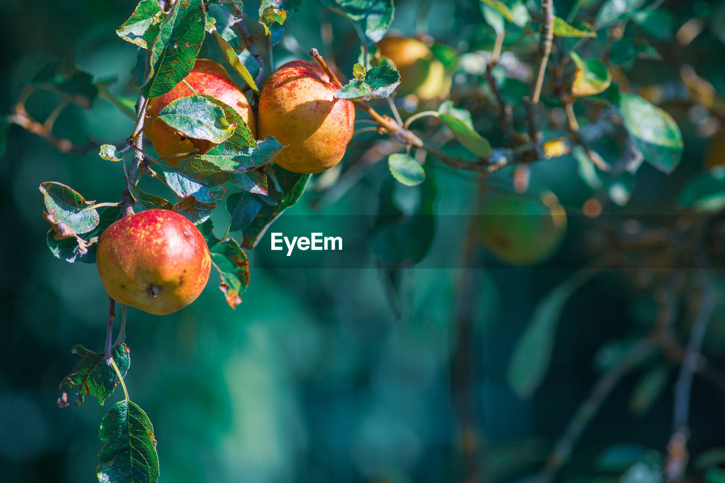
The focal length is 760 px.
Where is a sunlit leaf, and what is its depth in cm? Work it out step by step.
Position in the image: (652, 132)
Endpoints: (624, 93), (676, 165)
Apparent size = sqrt((676 - 624)**2 + (165 - 93)**2) = 89 px
True size ~ 7.0 cm
Depth = focal length * true size / apparent size = 760 * 7.0 / 89 = 59.8 cm
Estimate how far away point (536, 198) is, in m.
0.83
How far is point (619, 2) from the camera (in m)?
0.61
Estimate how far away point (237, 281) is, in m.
0.48
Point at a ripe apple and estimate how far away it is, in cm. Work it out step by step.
Position in the image: (154, 261)
Endpoints: (97, 252), (209, 270)
Apparent size = sqrt((209 - 97)**2 + (270 - 252)**2) = 113 px
True size ~ 6.2 cm
Depth = focal length * true size / apparent size = 760 * 6.2 / 113 = 41.7 cm
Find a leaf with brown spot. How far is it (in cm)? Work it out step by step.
Position in the image: (231, 270)
Endpoints: (226, 239), (237, 304)
Apparent size = sqrt((237 - 226)**2 + (304 - 239)**2) = 66 px
True size ~ 4.2 cm
Depth = focal length * true size / apparent size = 760 * 4.2 / 66 = 48.4 cm
